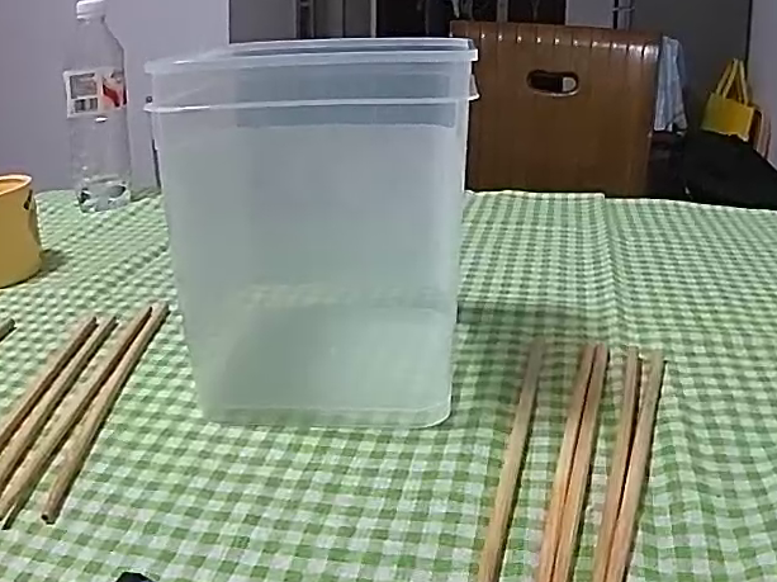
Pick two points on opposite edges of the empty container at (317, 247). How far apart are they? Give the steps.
Physical size ≈ 13.4 cm
Edge pixels: (169, 233), (462, 233)
Apparent size = 462 - 169 = 293 px
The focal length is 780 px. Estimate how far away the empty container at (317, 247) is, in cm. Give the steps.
Depth = focal length * physical size / apparent size = 780 * 13.4 / 293 = 35.7 cm
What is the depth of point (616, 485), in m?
0.33
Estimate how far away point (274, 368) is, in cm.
36.3
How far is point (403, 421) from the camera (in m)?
0.38
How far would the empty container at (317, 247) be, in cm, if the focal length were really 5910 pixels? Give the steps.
Depth = focal length * physical size / apparent size = 5910 * 13.4 / 293 = 270.3 cm
